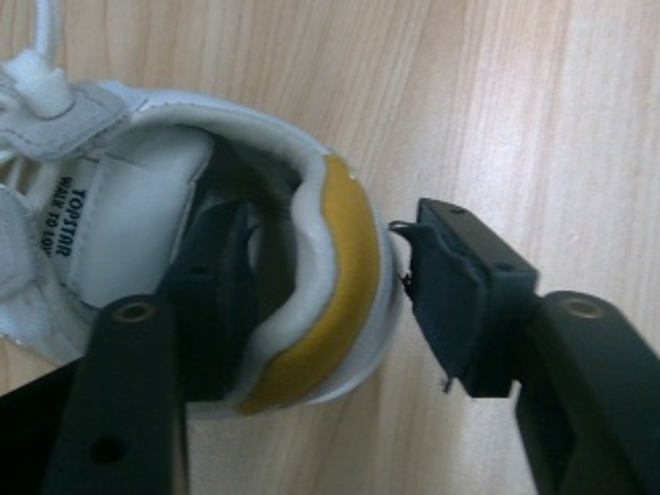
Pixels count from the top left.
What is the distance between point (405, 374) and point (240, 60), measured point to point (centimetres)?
11.7
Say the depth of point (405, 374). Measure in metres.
0.137
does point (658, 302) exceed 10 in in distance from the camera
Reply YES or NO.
NO
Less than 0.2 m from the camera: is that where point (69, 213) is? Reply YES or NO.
YES
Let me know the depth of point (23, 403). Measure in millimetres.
62
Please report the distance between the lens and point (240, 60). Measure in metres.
0.152
